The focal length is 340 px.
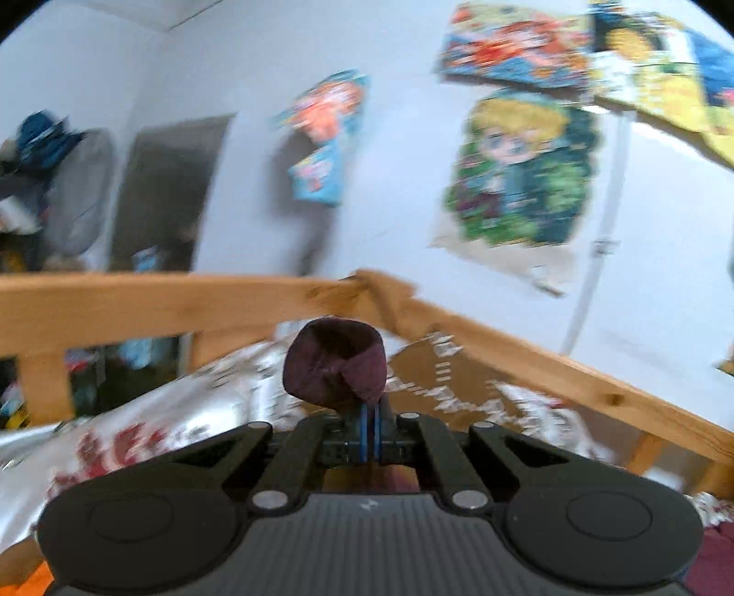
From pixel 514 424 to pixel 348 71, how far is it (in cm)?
80.0

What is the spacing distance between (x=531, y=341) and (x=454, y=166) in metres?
0.346

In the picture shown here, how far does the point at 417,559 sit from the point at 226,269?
94.8 centimetres

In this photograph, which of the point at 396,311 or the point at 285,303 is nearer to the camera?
the point at 285,303

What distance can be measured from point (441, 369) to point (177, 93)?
61.58 inches

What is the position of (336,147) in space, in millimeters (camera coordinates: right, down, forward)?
(-63, -304, 556)

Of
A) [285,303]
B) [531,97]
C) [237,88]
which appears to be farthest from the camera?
[237,88]

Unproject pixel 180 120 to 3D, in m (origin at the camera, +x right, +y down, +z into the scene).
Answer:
(-0.753, -0.772, 1.015)

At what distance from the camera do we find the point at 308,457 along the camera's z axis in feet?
0.249

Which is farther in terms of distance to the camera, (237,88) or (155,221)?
(155,221)

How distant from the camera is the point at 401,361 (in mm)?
340

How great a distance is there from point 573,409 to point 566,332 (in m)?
0.132

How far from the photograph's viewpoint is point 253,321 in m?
0.368

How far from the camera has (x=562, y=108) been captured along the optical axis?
18.42 inches

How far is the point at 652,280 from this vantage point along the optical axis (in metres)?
0.421

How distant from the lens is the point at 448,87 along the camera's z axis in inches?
22.43

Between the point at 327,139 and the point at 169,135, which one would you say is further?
the point at 169,135

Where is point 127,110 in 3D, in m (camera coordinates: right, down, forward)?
(-1.202, -1.016, 1.105)

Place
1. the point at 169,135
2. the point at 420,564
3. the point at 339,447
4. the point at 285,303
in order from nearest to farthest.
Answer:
the point at 420,564, the point at 339,447, the point at 285,303, the point at 169,135

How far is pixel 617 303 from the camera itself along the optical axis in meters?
0.455

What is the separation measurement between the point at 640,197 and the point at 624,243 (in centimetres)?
9.5

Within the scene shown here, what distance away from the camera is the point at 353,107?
60.6 centimetres

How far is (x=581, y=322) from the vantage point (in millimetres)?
487
